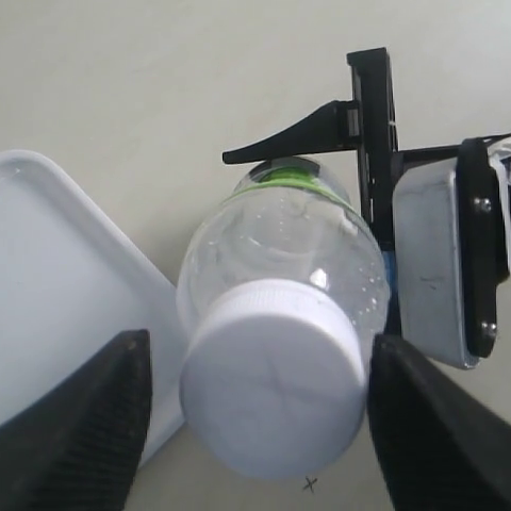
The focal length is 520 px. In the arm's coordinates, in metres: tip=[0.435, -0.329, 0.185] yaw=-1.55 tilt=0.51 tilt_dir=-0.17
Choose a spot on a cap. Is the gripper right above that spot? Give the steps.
Cap: at (275, 389)
Going straight down, the gripper lands at: (268, 371)
Error right in the image: about -0.001 m
Error up in the image: about -0.001 m
Image right, in the arm's axes = (cos(yaw), sin(yaw)) = (cos(-1.55), sin(-1.55)) = (0.021, -1.000)
Image up, in the arm's axes = (-sin(yaw), cos(yaw)) = (1.000, 0.021)
Move = error right * image right + error up * image up = -0.001 * (0.021, -1.000) + (-0.001) * (1.000, 0.021) = (-0.001, 0.001) m
Goal = tip + move = (0.435, -0.329) + (-0.001, 0.001) = (0.434, -0.328) m
Distance to move = sqrt((-0.001)^2 + 0.001^2) = 0.001 m
Lined up (within 0.02 m)? 0.001 < 0.02, so yes
